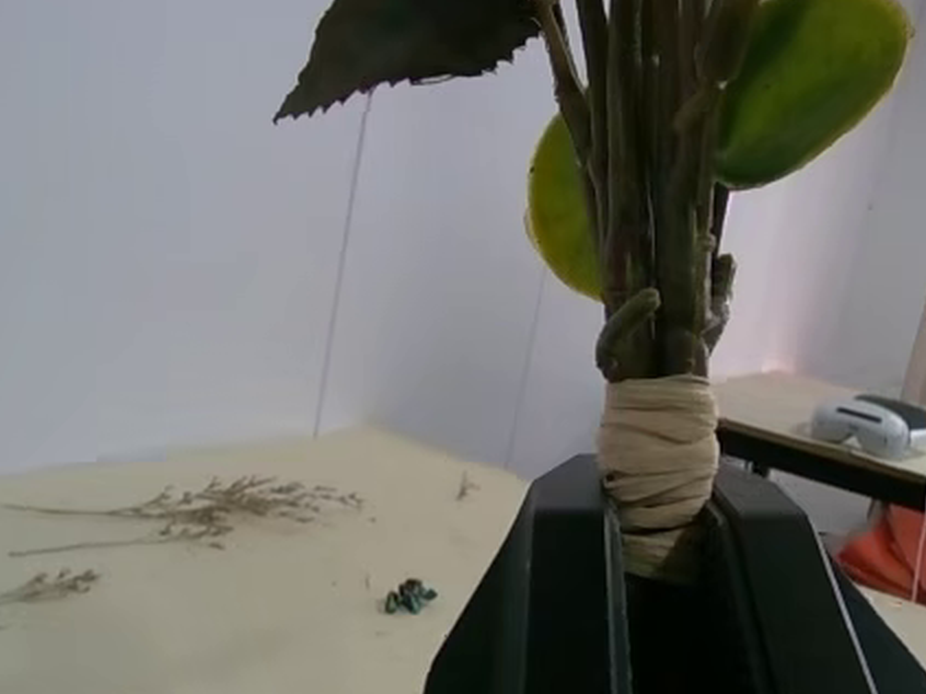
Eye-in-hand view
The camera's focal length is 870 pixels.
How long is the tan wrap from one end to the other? 1.8 cm
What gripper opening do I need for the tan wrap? 1.1 cm
